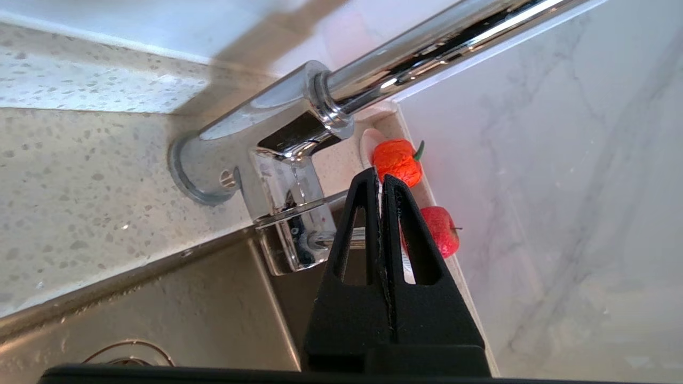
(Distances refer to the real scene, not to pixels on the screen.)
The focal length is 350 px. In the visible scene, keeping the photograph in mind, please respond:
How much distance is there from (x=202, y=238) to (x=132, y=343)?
0.727 feet

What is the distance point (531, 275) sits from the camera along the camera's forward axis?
0.509 metres

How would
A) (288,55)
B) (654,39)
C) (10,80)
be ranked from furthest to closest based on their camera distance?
(654,39) > (288,55) > (10,80)

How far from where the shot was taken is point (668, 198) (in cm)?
42.7

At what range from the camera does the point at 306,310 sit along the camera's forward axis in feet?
1.717

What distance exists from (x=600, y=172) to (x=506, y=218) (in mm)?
130

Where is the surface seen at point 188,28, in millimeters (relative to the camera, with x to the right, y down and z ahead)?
(-82, -88, 178)

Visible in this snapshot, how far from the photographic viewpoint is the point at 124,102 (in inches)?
7.64

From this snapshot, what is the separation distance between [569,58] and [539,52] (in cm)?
3.8

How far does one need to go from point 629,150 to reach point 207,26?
504 mm

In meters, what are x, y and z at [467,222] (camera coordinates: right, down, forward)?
(0.189, 0.040, 0.538)

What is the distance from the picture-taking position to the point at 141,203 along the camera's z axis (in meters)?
0.194

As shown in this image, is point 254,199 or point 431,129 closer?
point 254,199

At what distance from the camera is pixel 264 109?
200mm

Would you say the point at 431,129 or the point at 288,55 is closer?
the point at 288,55

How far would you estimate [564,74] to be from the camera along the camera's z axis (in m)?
0.459

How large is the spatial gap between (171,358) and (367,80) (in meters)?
0.376

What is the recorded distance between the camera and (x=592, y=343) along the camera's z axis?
19.10 inches

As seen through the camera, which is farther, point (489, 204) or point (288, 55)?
point (489, 204)

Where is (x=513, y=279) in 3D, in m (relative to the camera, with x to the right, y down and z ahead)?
(0.252, 0.125, 0.520)

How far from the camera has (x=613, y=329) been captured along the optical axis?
1.548ft

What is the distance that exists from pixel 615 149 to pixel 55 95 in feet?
1.846

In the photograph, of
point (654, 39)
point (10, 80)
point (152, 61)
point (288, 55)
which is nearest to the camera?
point (10, 80)
